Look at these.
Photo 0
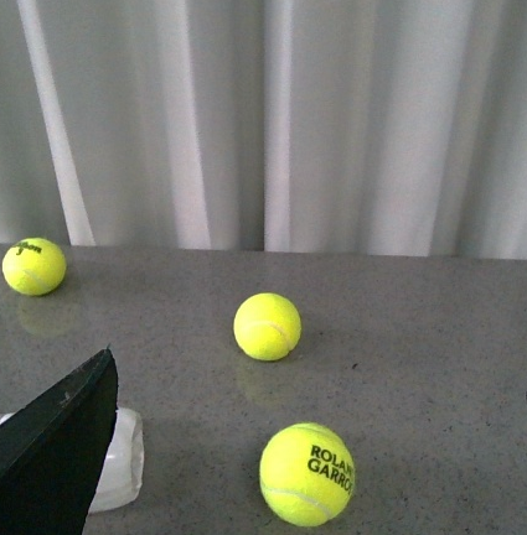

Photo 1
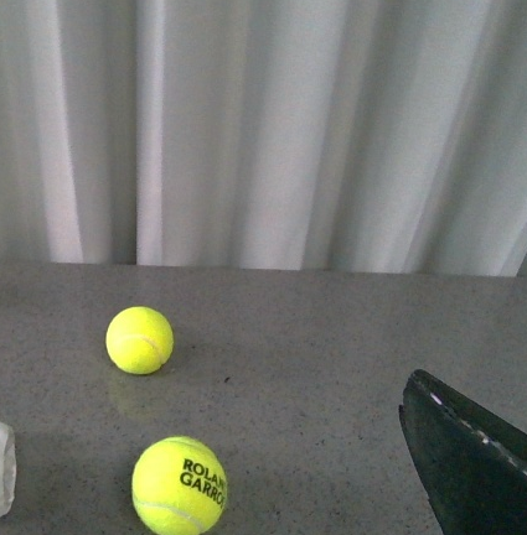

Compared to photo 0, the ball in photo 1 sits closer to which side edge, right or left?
Left.
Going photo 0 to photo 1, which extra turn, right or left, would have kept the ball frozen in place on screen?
Left.
